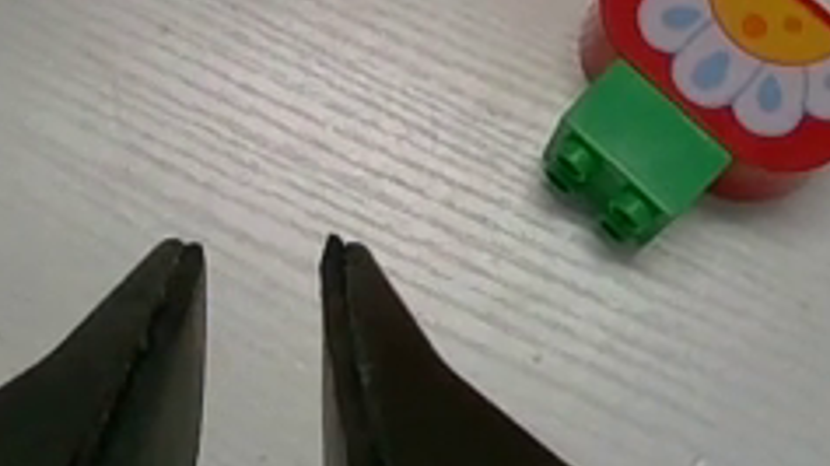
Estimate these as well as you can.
1. To put the red flower-printed lego at pixel 733,50 dead centre, is aiming the camera a bit more to the left the correct fix?
No.
2. If you had to point to where the red flower-printed lego at pixel 733,50 is, would you point right or left of centre?
Right.
